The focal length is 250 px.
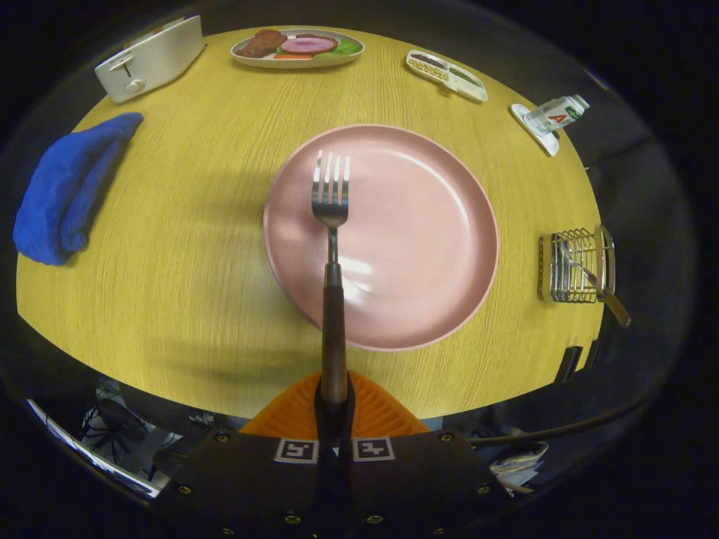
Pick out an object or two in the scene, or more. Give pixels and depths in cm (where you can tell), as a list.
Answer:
- folded blue cloth (69, 187)
- empty pink plate (421, 232): 21.4 cm
- white toaster (151, 58)
- wire cutlery holder (574, 266)
- spoon (597, 284)
- fork (331, 202): 15.8 cm

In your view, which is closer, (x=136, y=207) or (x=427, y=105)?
(x=136, y=207)

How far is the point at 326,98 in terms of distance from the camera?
21.4 centimetres

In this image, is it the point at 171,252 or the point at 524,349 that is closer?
the point at 171,252

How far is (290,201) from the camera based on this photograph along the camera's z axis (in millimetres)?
178

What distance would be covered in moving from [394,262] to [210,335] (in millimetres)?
170

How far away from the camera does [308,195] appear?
187 mm

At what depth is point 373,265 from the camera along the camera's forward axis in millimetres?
201

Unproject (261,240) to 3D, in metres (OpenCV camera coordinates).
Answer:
(-0.078, -0.027, 0.186)

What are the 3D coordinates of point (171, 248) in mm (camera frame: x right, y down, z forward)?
(-160, -23, 166)

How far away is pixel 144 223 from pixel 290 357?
19.8 cm

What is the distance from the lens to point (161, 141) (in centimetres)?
16.3

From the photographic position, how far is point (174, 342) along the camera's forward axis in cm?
15.9

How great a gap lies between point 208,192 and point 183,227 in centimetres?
4.2

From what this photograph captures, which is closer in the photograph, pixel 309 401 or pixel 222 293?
pixel 309 401

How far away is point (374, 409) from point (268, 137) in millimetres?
260

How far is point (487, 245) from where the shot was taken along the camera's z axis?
21.0 centimetres

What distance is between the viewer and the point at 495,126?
0.943 ft
